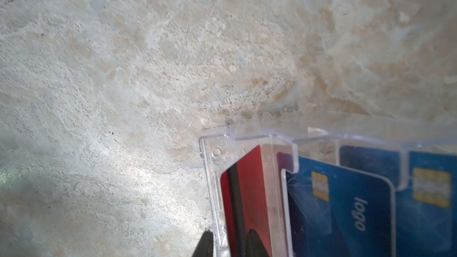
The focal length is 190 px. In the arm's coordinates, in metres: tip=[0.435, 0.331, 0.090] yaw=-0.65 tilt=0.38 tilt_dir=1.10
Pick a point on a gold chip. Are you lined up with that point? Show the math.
Gold chip: pixel (321, 192)
Going straight down, the gripper lands at: (224, 237)
Gap right in the image ≈ 0.043 m
Gap up in the image ≈ 0.026 m
Image right, in the arm's axes = (cos(yaw), sin(yaw)) = (cos(-0.65), sin(-0.65)) = (0.796, -0.605)
Image up, in the arm's axes = (-sin(yaw), cos(yaw)) = (0.605, 0.796)
Move = gap right · image right + gap up · image up = 0.043 · (0.796, -0.605) + 0.026 · (0.605, 0.796) = (0.050, -0.005) m
Goal = tip + move = (0.435, 0.331) + (0.050, -0.005) = (0.485, 0.326) m
Length of the move = √(0.050² + (-0.005)²) = 0.050 m
Lined up (within 0.02 m)? 0.050 ≥ 0.02, so no
